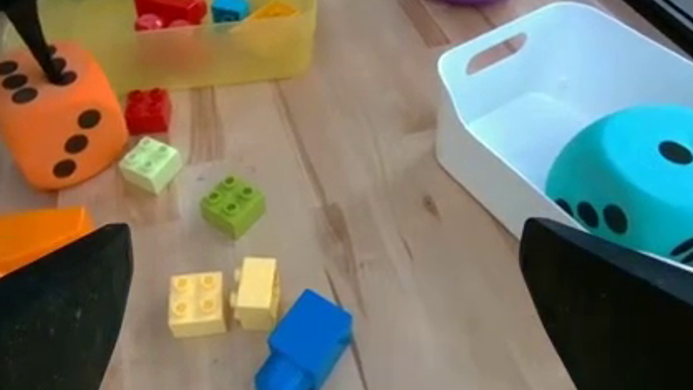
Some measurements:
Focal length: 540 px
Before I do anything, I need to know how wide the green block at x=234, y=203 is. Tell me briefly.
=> Around 3.7 centimeters, I'd say.
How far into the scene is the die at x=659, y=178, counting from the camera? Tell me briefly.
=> About 27.4 centimeters from the camera.
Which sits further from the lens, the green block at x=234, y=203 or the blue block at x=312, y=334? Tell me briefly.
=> It's the green block.
